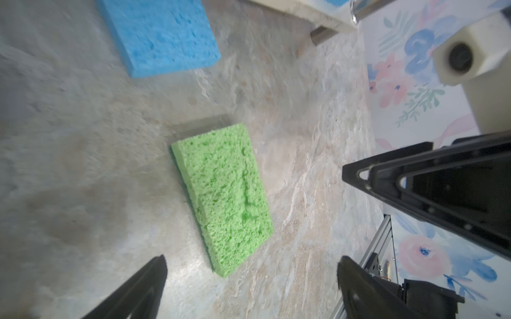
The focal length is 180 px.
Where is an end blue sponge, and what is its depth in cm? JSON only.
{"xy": [162, 33], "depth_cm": 13.3}
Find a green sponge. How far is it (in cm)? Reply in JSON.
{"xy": [215, 158], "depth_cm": 15.7}
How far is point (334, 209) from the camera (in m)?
0.34
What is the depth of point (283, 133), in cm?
24.9
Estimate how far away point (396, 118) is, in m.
0.56
